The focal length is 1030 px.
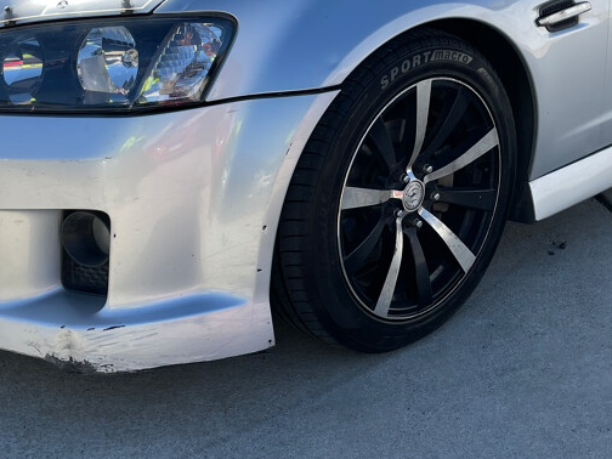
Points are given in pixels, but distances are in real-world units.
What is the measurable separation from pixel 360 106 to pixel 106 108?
520 millimetres

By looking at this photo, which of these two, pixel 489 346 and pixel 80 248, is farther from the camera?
pixel 489 346

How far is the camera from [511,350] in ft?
8.22

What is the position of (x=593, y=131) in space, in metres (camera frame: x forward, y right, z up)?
(2.74, 0.78, 0.26)

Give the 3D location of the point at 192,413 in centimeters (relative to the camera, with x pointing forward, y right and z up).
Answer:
(234, -25, -40)

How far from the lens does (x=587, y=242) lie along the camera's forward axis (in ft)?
9.99

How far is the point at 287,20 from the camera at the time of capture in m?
2.03

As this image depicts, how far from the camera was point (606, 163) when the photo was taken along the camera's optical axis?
2.81 m

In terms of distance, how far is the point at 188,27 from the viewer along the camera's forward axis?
77.9 inches

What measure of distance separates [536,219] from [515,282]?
0.83 feet

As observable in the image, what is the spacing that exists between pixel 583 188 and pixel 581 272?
255 mm

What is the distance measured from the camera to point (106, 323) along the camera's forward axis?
207 centimetres

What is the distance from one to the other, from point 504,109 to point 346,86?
0.54 metres

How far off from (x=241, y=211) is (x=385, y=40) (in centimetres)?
48

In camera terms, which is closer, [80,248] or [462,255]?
[80,248]

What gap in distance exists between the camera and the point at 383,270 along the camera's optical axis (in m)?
2.41

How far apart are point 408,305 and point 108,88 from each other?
3.07 feet

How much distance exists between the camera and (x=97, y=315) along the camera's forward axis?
208 cm

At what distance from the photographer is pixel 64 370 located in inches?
85.4

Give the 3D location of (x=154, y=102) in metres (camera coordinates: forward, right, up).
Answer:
(1.96, -0.29, 0.24)
